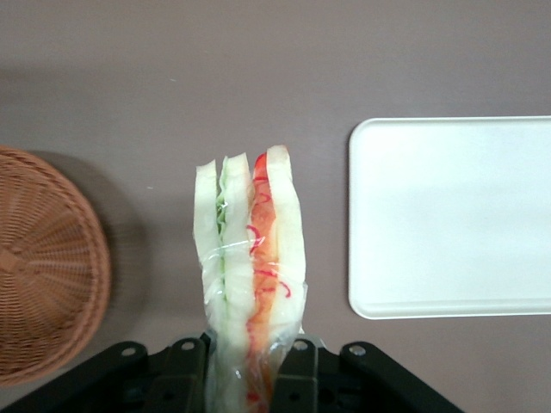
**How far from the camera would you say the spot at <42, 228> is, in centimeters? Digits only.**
42.3

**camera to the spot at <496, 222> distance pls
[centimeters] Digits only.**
44.7

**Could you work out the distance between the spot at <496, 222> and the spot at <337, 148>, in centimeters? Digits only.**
23.8

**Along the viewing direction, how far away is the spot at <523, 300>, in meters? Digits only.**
0.459

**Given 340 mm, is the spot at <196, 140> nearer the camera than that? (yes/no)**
No.

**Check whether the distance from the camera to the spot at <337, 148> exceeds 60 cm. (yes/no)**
No.

